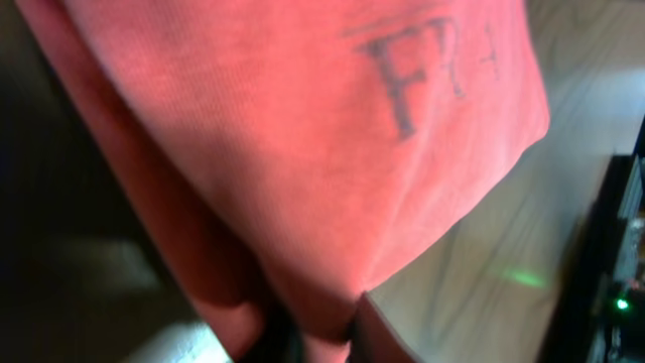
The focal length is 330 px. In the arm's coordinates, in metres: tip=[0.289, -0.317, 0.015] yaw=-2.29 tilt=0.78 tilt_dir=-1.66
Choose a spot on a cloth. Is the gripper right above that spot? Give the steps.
Cloth: pixel (309, 126)
Spot straight below the gripper: (321, 297)
Gap right in the picture ≈ 0.010 m, after correcting for the viewing angle (in raw pixels, the point is left of the landing spot)
Gap up in the picture ≈ 0.052 m
Picture right, in the arm's axes = (cos(yaw), sin(yaw)) = (cos(-2.29), sin(-2.29)) = (-0.659, -0.752)
Picture up, in the arm's axes = (-sin(yaw), cos(yaw)) = (0.752, -0.659)
Move = gap right * picture right + gap up * picture up = 0.010 * (-0.659, -0.752) + 0.052 * (0.752, -0.659) = (0.033, -0.042) m
Goal = tip + move = (0.289, -0.317) + (0.033, -0.042) = (0.322, -0.359) m
Length of the move = sqrt(0.033^2 + (-0.042)^2) = 0.053 m
Lined up (within 0.02 m)? 0.053 >= 0.02, so no
